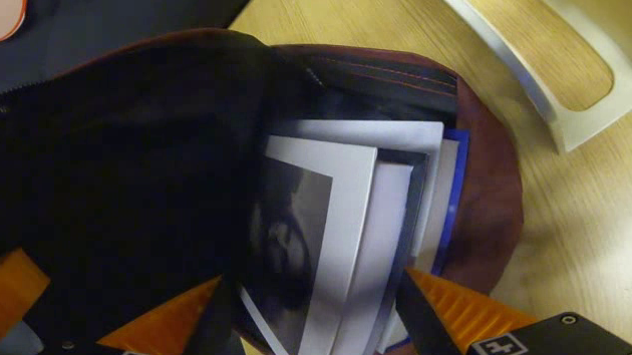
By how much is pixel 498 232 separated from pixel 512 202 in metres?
0.02

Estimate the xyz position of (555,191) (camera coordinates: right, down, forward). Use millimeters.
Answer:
(158, 15, 170)

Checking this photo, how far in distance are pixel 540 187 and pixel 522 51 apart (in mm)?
110

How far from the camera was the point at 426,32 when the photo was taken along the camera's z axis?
0.813 feet

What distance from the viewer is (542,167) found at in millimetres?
177

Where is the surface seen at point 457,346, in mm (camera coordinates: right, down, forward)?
(45, 61, 81)

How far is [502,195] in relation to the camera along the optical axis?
0.595 ft

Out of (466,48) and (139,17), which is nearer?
(466,48)

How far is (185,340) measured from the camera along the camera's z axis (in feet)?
0.30

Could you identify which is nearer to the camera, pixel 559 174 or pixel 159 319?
pixel 159 319

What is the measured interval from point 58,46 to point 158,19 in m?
0.19

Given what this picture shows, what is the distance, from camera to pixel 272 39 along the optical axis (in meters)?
0.41

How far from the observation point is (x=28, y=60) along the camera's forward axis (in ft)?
1.15

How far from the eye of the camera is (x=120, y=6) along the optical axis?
14.16 inches

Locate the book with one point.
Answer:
(335, 247)

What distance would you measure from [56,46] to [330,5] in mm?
455

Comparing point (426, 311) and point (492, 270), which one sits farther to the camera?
point (492, 270)

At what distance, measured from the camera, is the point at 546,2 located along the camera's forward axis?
0.524 feet
